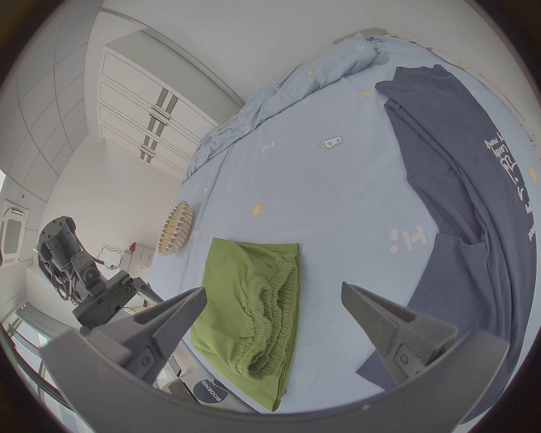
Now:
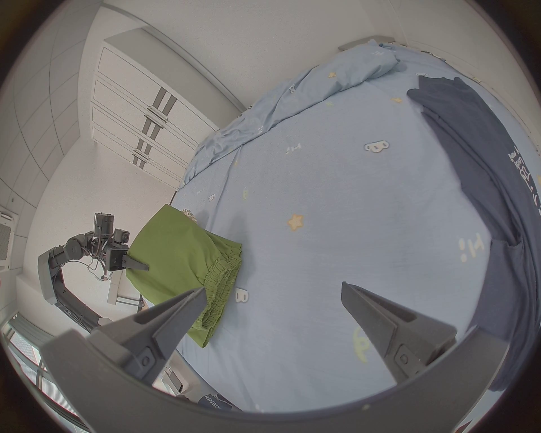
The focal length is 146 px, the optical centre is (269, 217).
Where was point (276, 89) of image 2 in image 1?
[265, 88]
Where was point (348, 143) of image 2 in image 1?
[309, 141]
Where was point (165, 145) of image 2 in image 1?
[169, 141]
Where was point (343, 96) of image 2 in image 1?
[319, 93]
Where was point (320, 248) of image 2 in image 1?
[268, 231]
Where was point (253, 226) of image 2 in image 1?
[229, 214]
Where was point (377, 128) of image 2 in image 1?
[337, 125]
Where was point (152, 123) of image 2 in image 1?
[157, 121]
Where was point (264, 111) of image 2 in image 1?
[252, 111]
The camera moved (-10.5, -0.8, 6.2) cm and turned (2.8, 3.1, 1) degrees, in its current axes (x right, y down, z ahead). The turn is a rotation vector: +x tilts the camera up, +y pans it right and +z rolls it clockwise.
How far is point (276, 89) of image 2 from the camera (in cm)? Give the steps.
Match in image 1: (265, 88)
Lens distortion: too large to triangulate
Depth by eye ≈ 60.3 cm
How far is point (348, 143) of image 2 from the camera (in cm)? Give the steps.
Match in image 1: (309, 141)
Lens distortion: too large to triangulate
Depth by eye ≈ 29.3 cm
